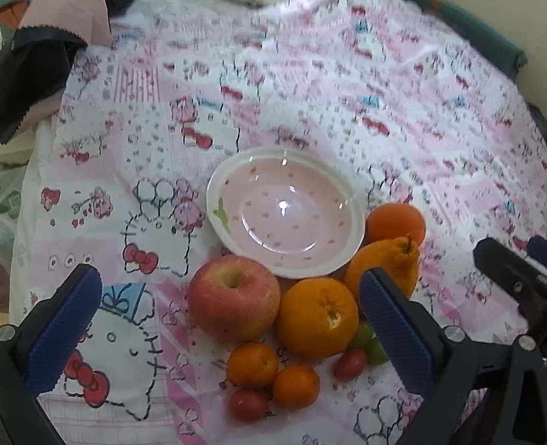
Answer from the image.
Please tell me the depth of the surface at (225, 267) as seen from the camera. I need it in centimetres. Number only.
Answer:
26.8
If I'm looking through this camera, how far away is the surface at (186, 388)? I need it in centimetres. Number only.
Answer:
24.0
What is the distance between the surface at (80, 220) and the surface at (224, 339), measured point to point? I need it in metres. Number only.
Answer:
0.212
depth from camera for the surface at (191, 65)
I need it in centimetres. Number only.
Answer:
52.7
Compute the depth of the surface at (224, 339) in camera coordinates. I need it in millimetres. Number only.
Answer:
256
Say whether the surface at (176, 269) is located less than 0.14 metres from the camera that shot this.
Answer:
no
